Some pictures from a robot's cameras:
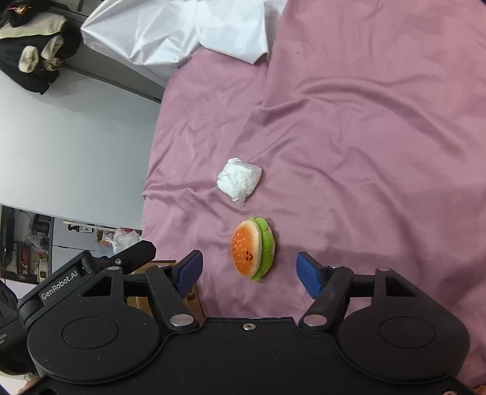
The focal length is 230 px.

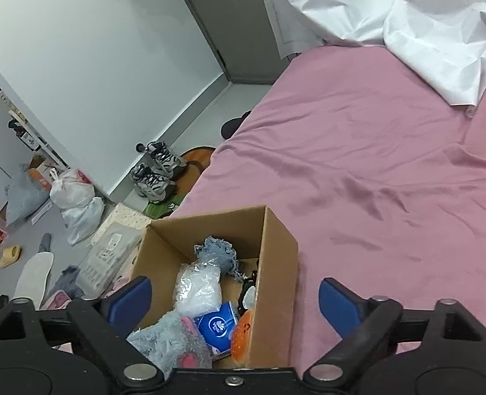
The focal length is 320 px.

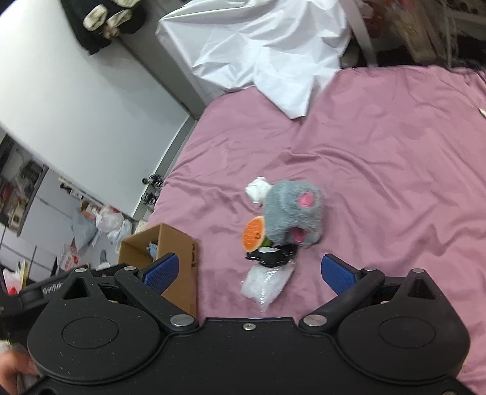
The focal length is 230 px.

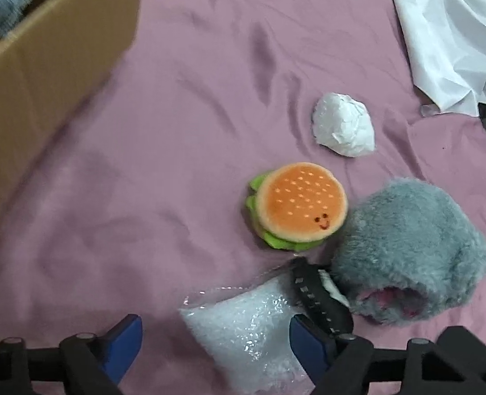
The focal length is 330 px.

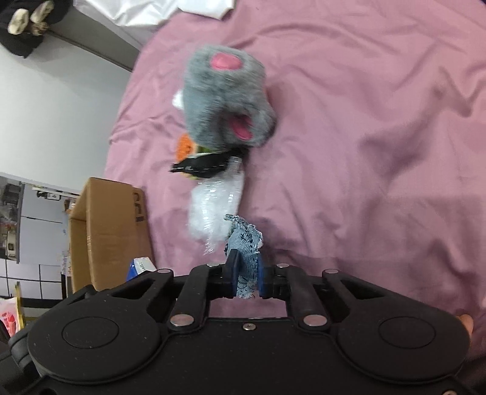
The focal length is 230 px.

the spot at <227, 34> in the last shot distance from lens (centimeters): 25.7
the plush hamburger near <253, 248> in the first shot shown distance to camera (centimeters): 20.2
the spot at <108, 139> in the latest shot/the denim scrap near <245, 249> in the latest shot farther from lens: spot at <108, 139> in the latest shot
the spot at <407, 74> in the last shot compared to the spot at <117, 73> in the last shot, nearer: spot at <407, 74> in the last shot
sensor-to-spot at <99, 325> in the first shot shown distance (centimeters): 4.6
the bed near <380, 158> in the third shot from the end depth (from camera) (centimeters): 29.7
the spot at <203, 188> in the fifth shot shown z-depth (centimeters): 19.5
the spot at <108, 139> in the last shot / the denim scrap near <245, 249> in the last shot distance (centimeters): 148.7
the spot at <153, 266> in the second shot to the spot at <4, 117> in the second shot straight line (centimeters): 220.0
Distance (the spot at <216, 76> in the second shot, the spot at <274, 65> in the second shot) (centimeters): 37.0
